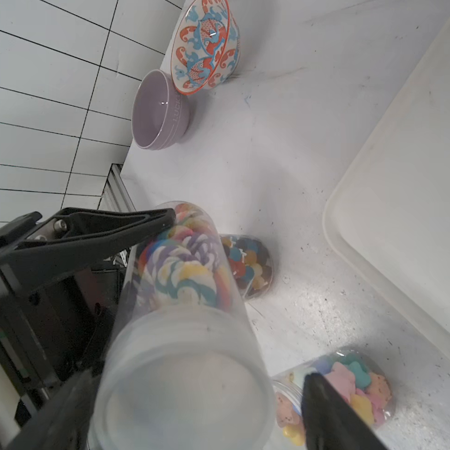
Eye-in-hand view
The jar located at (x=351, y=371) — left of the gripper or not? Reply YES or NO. NO
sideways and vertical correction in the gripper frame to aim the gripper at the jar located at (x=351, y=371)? 0.124 m right; 0.129 m down
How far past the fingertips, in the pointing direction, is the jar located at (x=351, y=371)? approx. 0.108 m
